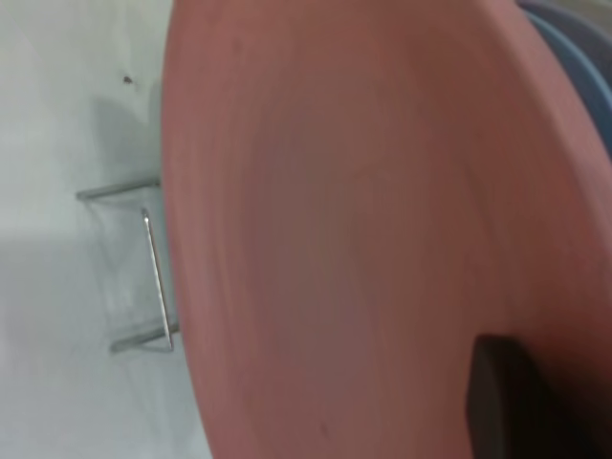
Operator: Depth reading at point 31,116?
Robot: I'd estimate 309 mm.
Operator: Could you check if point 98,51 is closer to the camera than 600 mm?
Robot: Yes
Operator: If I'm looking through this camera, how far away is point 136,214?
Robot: It's 334 mm away.
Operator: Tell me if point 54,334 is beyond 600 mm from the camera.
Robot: No
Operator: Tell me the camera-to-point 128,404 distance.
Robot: I'd say 326 mm.
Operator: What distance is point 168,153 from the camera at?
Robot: Approximately 261 mm.
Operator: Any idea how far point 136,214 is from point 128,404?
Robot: ~107 mm
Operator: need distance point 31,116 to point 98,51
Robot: 53 mm
